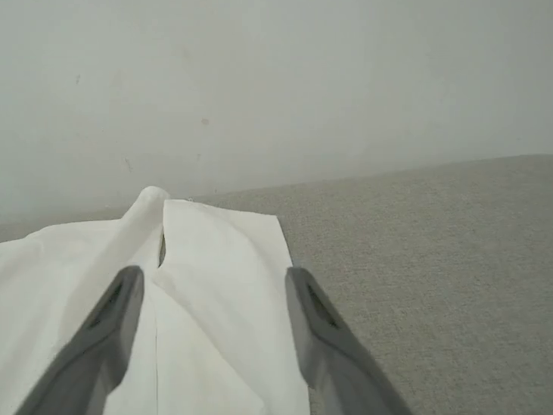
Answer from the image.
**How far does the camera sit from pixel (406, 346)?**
Around 0.226 meters.

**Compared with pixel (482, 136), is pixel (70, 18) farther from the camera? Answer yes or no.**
No

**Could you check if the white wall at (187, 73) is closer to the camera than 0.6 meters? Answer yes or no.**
Yes

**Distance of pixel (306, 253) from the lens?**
0.303 meters, roughly.

